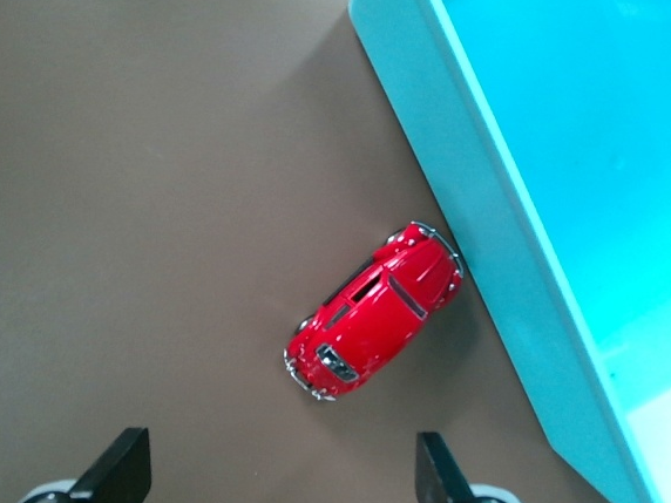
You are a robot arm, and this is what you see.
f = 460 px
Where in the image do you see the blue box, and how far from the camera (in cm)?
column 489, row 225, 19 centimeters
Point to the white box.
I don't see any white box in this image.
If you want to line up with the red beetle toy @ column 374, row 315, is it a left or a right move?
For the red beetle toy @ column 374, row 315, it's right.
